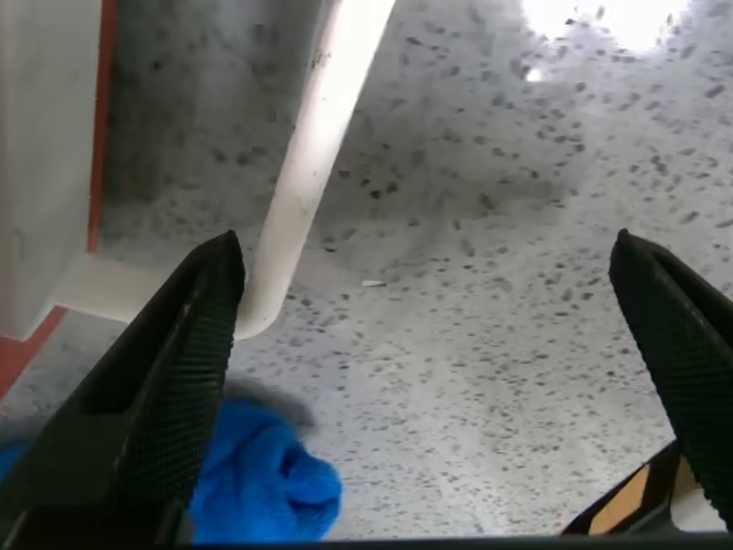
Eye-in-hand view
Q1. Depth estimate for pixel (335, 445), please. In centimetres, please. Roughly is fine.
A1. 22 centimetres

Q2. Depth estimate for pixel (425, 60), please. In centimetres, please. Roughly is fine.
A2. 12 centimetres

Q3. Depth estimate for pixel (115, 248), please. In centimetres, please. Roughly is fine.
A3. 16 centimetres

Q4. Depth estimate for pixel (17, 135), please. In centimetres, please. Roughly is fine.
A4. 9 centimetres

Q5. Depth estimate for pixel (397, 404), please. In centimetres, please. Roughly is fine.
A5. 20 centimetres

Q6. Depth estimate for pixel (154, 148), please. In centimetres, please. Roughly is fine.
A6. 14 centimetres

